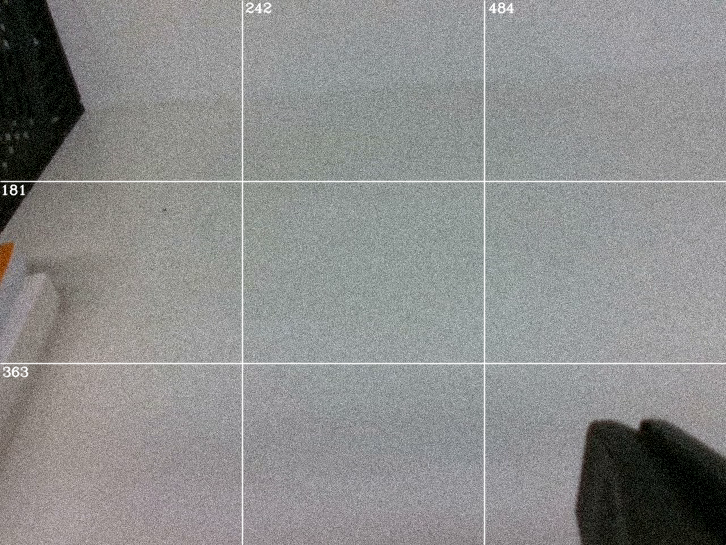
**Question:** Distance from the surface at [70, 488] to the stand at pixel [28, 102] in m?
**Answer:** 0.333 metres.

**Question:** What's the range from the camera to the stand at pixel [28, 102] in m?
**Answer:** 0.507 metres.

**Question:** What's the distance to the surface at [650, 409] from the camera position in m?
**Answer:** 0.301 metres.

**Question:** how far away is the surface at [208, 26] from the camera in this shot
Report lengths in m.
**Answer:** 0.556 metres.

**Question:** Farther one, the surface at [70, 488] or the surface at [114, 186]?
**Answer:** The surface at [114, 186].

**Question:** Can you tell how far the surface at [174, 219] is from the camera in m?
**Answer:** 0.450 metres.

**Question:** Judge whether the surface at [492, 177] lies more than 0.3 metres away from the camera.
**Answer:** Yep.

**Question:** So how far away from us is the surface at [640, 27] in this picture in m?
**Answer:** 0.560 metres.

